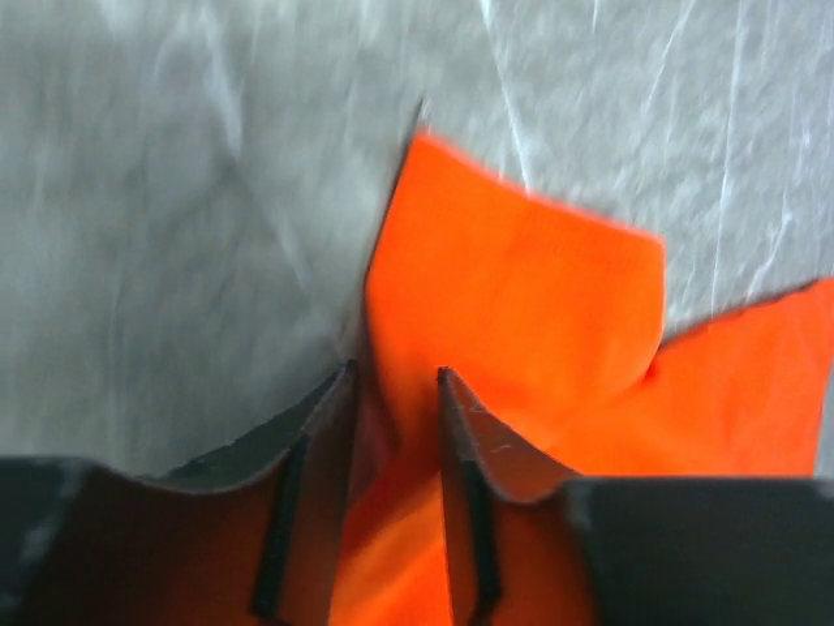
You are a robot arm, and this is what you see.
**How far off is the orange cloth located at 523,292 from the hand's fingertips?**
It measures 0.065 metres.

